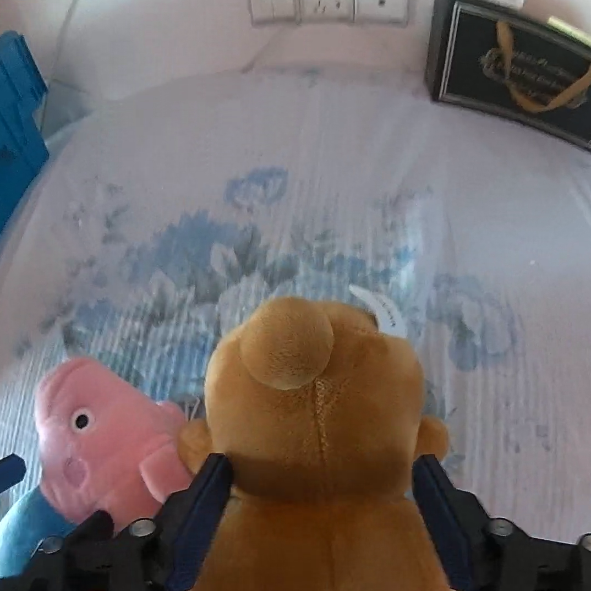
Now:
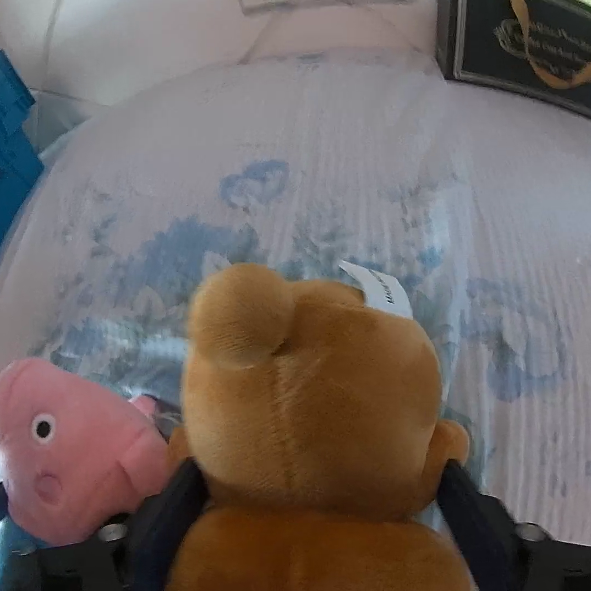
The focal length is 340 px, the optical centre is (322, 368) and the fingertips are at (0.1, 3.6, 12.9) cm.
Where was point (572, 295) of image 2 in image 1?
[526, 291]
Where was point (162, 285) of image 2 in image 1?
[173, 271]
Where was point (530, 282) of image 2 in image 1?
[489, 278]
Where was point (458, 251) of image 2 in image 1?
[428, 251]
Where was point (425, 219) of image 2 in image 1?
[401, 224]
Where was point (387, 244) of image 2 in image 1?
[369, 244]
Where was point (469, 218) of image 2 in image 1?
[439, 225]
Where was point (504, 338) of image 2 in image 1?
[464, 320]
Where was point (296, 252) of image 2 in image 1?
[293, 248]
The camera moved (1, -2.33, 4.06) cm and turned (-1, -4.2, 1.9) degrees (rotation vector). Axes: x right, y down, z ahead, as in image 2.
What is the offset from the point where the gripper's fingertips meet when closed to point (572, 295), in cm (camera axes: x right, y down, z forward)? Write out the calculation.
Match in image 1: (526, 291)
Lens distortion: large, but it mostly cancels out here
With the camera's turn undone = (526, 291) rotated by (1, 4.2, -1.9) degrees = (560, 273)
Disparity in y = 273 - 295 = -22 px
Pixels from centre = 273 - 368 = -95 px
Depth = (focal length * move down - pixels from centre * move ahead) / disparity = (340 * (-2.33) - (-95) * 4.06) / (-22) = (-792.2 - (-385.7)) / (-22) = -406.5 / (-22) = 18.5 cm
Right of the camera: about 17.3 cm
Down from the camera: about -5.1 cm
Offset = (right, down, depth) - fingertips = (17.3, -5.1, 18.5) - (0.1, 3.6, 12.9) = (17.2, -8.7, 5.6) cm
Between the fingers? no
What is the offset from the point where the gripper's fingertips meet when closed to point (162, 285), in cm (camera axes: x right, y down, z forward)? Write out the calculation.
Match in image 1: (173, 271)
Lens distortion: large, but it mostly cancels out here
With the camera's turn undone = (173, 271) rotated by (1, 4.2, -1.9) degrees = (198, 272)
Disparity in x = 198 - 162 = 36 px
Pixels from centre = 198 - 322 = -124 px
Depth = (focal length * move right - pixels from centre * move ahead) / disparity = (340 * 1 - (-124) * 4.06) / 36 = (340 - (-503.44)) / 36 = 843.44 / 36 = 23.4 cm
Right of the camera: about -12.3 cm
Down from the camera: about -6.3 cm
Offset = (right, down, depth) - fingertips = (-12.3, -6.3, 23.4) - (0.1, 3.6, 12.9) = (-12.4, -9.9, 10.5) cm
Between the fingers? no
